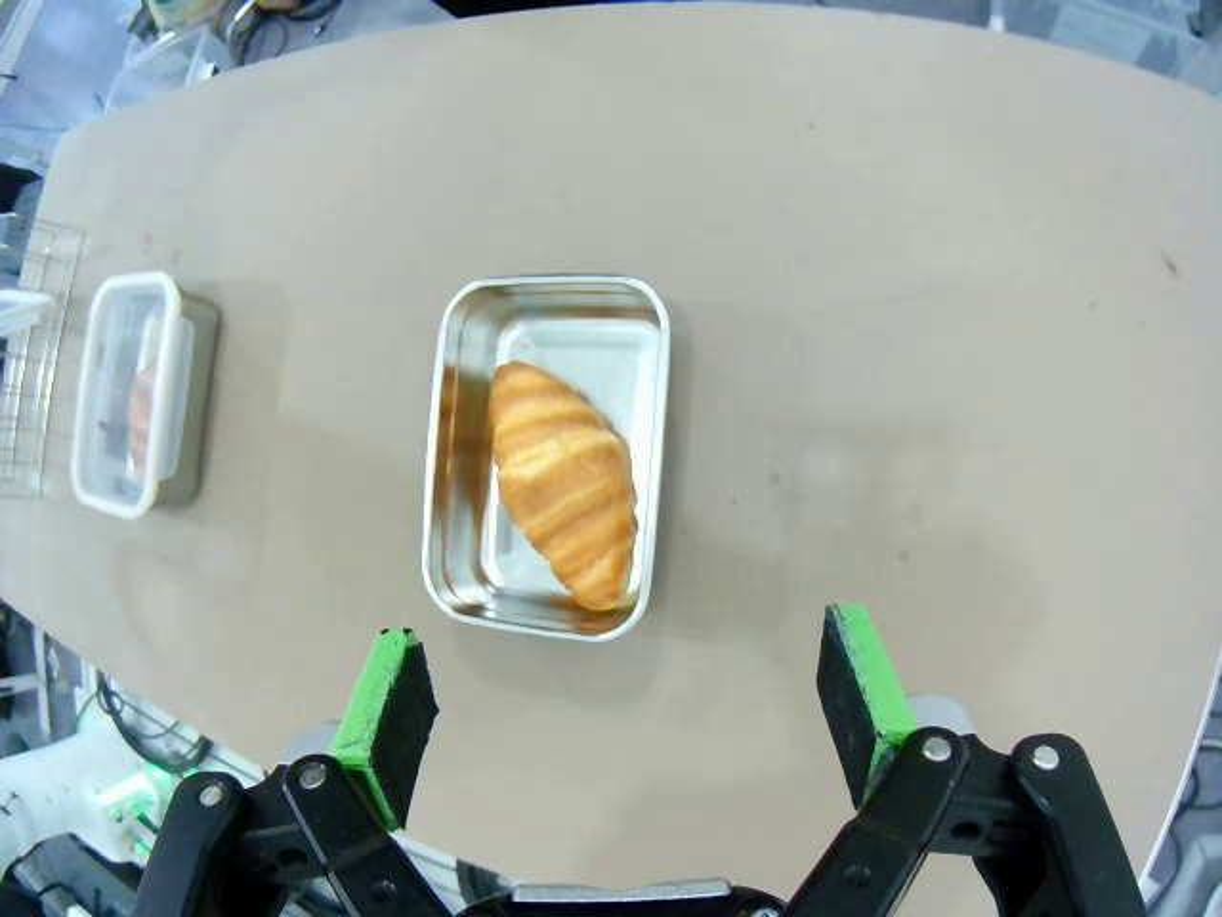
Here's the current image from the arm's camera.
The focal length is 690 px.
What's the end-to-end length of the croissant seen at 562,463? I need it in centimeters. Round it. 13 centimeters
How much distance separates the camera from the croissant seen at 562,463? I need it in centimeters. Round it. 35 centimeters
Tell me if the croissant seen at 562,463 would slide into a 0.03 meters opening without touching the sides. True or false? false
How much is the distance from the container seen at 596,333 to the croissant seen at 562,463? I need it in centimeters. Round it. 9 centimeters
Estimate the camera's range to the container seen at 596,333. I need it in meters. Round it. 0.39 meters
